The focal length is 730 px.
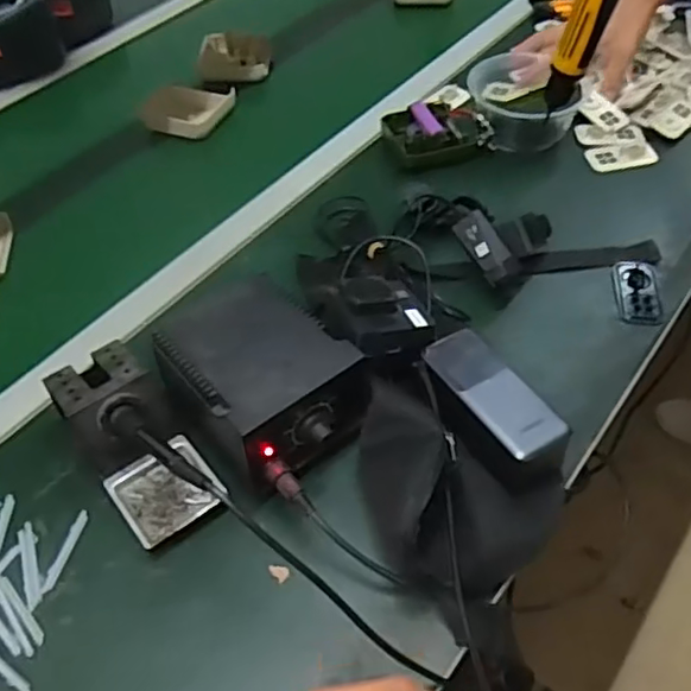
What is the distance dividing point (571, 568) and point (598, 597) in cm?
6.4

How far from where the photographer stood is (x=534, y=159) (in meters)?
0.859

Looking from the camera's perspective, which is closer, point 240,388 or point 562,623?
point 240,388

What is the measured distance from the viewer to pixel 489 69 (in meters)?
0.967

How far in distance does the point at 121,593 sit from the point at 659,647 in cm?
102.3

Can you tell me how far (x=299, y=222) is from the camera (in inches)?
30.84

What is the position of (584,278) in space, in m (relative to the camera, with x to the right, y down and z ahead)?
(0.238, -0.067, 0.720)

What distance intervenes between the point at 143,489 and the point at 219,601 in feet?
0.359

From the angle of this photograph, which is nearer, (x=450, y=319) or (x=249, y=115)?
(x=450, y=319)

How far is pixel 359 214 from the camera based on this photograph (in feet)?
2.553

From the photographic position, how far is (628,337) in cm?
67.1

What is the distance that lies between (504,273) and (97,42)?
810 mm

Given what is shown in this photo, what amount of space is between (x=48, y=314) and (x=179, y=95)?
0.338m

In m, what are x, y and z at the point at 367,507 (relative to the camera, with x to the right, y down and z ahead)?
(0.017, 0.127, 0.567)

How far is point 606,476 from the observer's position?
1307mm

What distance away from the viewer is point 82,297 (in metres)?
0.814

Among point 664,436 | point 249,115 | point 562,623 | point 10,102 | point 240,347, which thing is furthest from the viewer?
point 664,436

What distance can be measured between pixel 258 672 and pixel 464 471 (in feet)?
0.647

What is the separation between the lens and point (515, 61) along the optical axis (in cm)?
95.8

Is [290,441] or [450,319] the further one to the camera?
[450,319]

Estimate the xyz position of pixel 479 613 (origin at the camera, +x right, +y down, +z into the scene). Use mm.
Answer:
(91, 183, 496)

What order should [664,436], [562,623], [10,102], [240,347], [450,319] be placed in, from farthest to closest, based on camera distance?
[664,436] > [562,623] > [10,102] > [450,319] > [240,347]

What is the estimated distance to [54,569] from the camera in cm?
53.6
